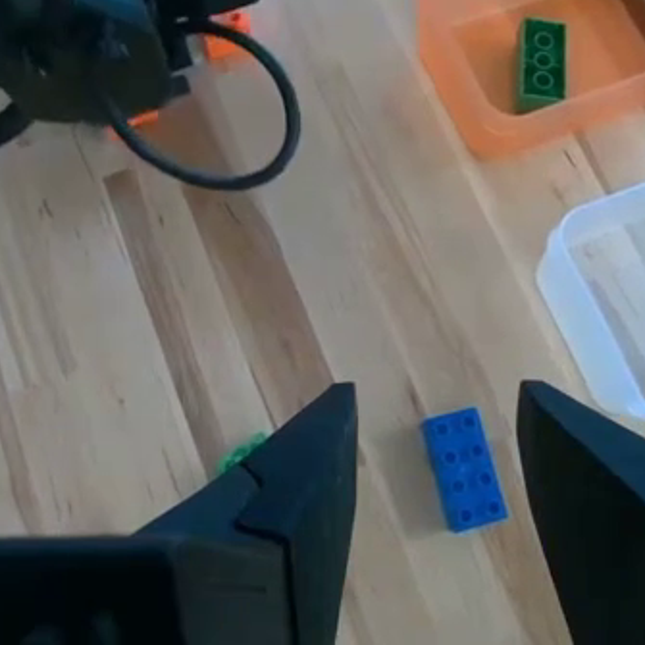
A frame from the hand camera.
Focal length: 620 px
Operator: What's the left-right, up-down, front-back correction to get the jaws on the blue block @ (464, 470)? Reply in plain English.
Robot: Estimate: 0.034 m to the right, 0.159 m down and 0.199 m forward.
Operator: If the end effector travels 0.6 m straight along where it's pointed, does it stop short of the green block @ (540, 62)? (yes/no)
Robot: no
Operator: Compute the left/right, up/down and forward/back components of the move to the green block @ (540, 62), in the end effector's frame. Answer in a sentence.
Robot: The fingertips will meet the green block @ (540, 62) after a gripper-frame move of 0.098 m to the right, 0.058 m up and 0.375 m forward.
